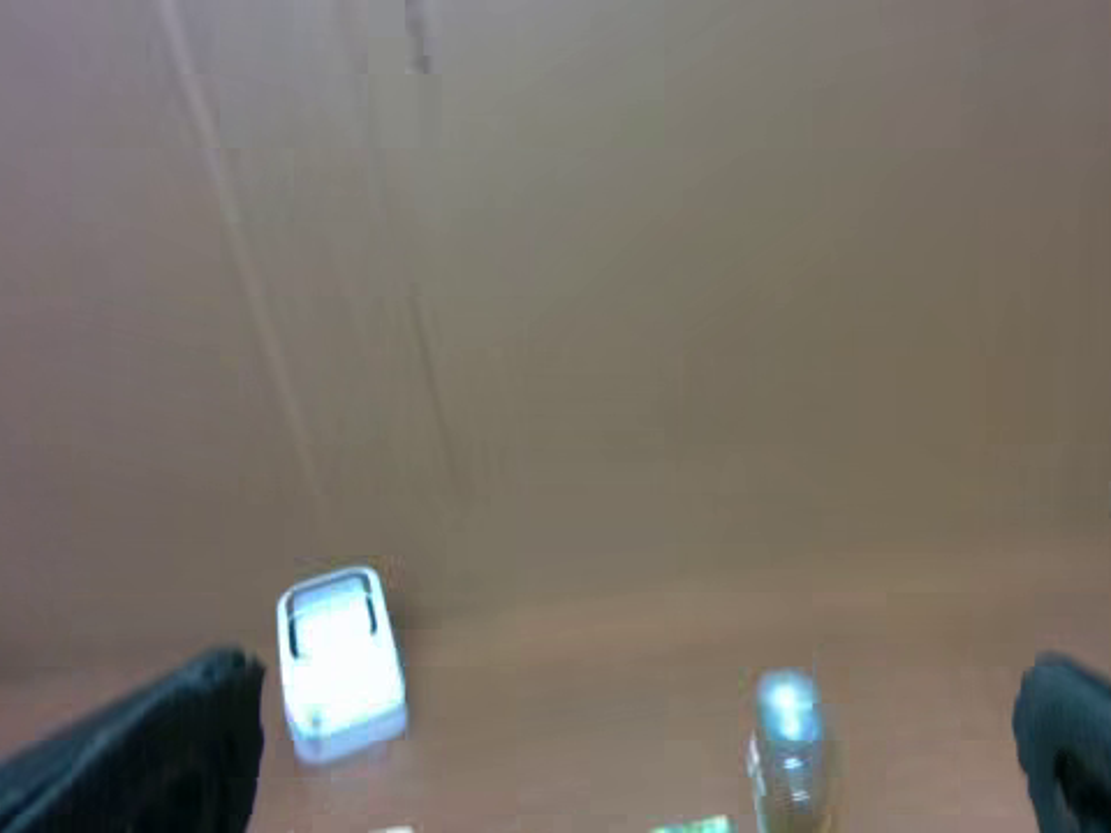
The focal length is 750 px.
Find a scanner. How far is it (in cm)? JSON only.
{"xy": [343, 660], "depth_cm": 63.4}
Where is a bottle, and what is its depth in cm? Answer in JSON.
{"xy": [785, 741], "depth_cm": 35.1}
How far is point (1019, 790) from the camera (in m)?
0.49
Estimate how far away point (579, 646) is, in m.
0.72
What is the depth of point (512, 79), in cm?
62.0
